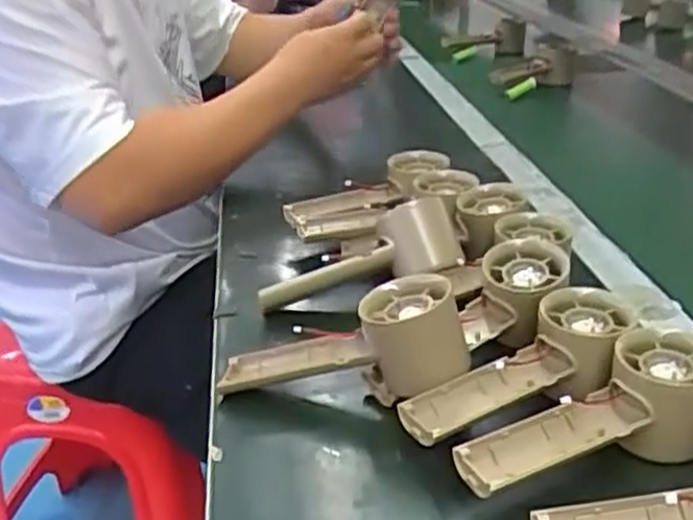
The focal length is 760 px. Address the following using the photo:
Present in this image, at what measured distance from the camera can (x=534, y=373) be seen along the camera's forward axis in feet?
1.47

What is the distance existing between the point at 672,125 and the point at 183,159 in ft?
2.70

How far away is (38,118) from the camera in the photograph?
693 mm

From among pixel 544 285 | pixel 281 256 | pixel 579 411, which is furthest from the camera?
pixel 281 256

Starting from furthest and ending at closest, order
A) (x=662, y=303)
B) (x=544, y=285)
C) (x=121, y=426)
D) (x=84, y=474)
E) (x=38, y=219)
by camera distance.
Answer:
1. (x=84, y=474)
2. (x=121, y=426)
3. (x=38, y=219)
4. (x=662, y=303)
5. (x=544, y=285)

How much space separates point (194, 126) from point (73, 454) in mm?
895

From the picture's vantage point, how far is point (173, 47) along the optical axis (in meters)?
1.09

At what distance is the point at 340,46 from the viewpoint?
0.85 meters

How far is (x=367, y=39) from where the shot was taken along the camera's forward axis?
0.89m

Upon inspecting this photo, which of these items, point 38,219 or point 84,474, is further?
point 84,474

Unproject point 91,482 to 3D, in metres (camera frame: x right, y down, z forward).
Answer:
(-0.490, 0.428, 1.471)

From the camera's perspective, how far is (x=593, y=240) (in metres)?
0.69

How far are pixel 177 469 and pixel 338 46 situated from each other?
23.11 inches

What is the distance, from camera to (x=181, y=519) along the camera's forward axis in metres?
1.06

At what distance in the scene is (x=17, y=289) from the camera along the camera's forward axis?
3.036ft

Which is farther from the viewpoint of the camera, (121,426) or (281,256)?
(121,426)

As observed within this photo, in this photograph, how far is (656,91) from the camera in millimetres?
1199

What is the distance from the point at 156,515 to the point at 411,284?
75.4cm

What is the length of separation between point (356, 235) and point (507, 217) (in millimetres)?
130

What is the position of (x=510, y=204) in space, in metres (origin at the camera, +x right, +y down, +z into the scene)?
(0.135, -0.046, 0.621)

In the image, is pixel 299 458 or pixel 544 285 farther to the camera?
pixel 544 285

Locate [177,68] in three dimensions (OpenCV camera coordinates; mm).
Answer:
(-237, -269, 1075)

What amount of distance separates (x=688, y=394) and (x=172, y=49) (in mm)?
897
